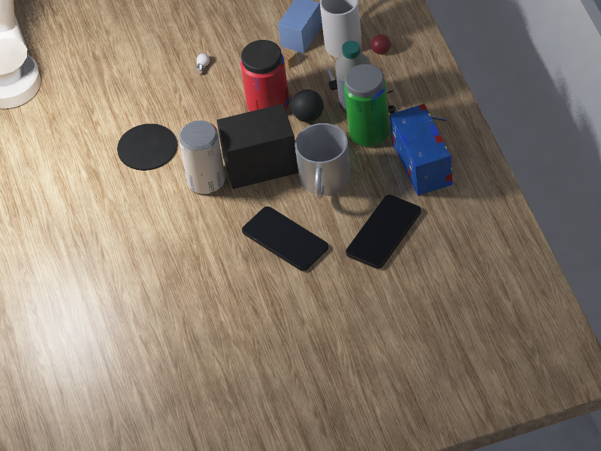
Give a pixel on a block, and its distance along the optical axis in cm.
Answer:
(289,58), 429.9 cm

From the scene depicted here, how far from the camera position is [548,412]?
3805 mm

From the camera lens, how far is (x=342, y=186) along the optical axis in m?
4.121

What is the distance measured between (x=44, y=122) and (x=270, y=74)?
0.424 m

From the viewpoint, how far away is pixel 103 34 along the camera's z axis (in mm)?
4404

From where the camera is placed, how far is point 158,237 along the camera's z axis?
13.434 ft

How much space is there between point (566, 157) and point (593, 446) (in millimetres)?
682

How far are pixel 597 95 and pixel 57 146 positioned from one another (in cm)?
93.5

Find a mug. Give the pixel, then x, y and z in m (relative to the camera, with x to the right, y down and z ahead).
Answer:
[323, 159], at (0.039, -0.112, 4.166)

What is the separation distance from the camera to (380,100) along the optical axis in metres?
4.098

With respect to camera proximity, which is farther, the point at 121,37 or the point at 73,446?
the point at 121,37

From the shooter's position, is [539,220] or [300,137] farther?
[539,220]

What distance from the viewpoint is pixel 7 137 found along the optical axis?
13.996 ft

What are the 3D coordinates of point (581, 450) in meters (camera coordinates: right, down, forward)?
(0.556, 0.445, 4.830)

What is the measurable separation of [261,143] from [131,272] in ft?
1.005

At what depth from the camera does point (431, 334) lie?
391.9 cm

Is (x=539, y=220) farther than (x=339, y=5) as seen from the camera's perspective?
Yes

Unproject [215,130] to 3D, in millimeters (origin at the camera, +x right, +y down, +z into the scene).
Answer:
(-142, -158, 4071)

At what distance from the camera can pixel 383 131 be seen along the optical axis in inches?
163.79
